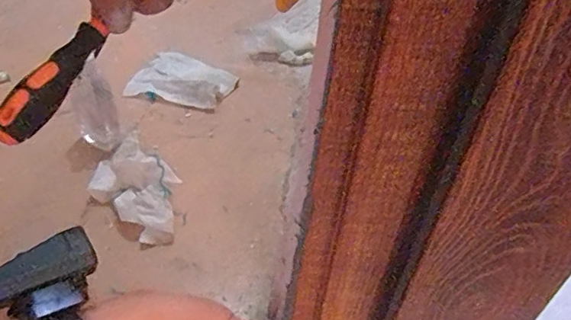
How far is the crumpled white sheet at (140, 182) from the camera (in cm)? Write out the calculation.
Endpoints: (99, 162), (174, 239)
Physical size ≈ 11.0 cm
Apparent size = √((174 − 99)² + (239 − 162)²) = 107 px
Focal length ≈ 510 px
Depth = focal length × physical size ÷ apparent size = 510 × 11.0 ÷ 107 = 52.4 cm
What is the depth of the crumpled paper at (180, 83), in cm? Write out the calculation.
Endpoints: (137, 72), (235, 88)
Physical size ≈ 13.8 cm
Apparent size = √((235 − 137)² + (88 − 72)²) = 99 px
Depth = focal length × physical size ÷ apparent size = 510 × 13.8 ÷ 99 = 71.1 cm
